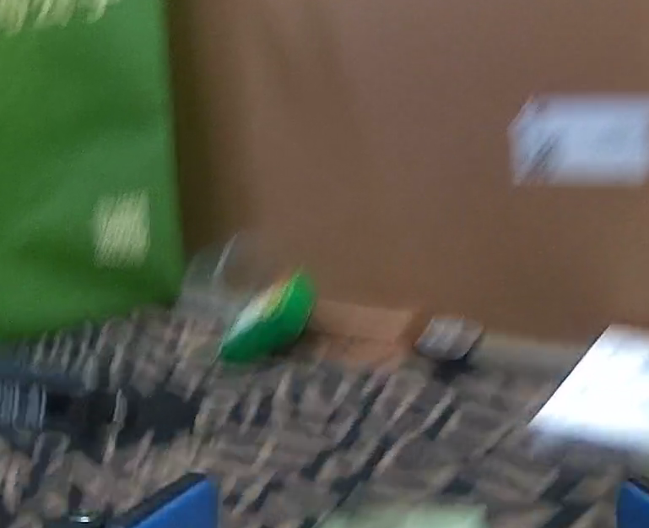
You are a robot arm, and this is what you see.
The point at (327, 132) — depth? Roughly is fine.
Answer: 44 centimetres
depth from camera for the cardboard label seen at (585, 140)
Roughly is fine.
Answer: 33 centimetres
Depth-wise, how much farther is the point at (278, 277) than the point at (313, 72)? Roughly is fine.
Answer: 8 centimetres
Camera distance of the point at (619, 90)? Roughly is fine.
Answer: 31 centimetres
